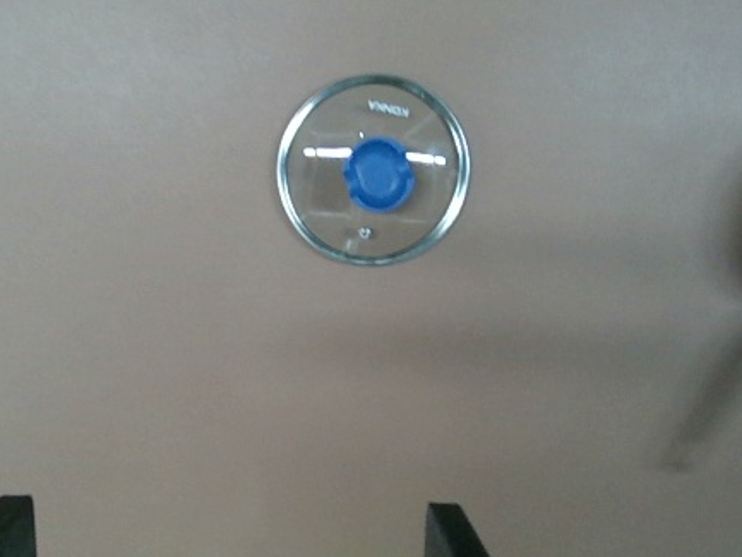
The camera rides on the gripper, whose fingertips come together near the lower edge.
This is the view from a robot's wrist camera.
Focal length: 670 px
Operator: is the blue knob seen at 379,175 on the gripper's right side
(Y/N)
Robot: Y
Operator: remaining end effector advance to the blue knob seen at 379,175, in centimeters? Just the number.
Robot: 40.1
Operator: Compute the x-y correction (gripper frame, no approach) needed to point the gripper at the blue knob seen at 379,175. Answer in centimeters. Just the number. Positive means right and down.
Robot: (9.8, -12.3)
